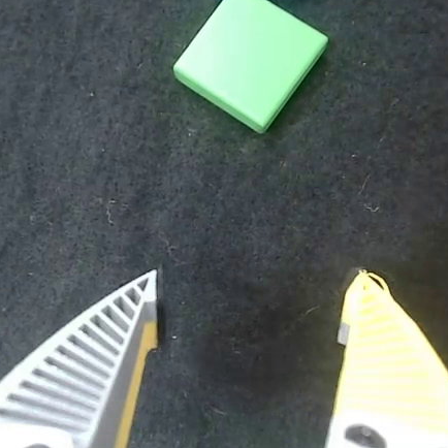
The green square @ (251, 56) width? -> I'd put it at 3.6 cm.
